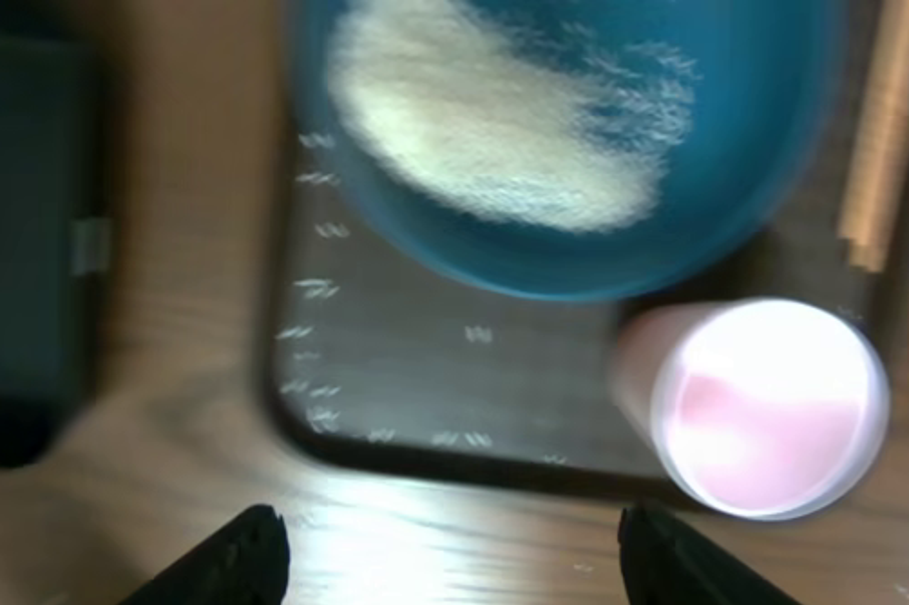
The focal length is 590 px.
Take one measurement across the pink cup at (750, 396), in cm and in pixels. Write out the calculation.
Actual size ~ 7.5 cm
Edges: (750, 301), (750, 517)
Size in the image = 517 - 301 = 216 px
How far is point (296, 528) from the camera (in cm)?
28.3
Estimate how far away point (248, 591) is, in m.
0.081
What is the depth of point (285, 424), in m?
0.275
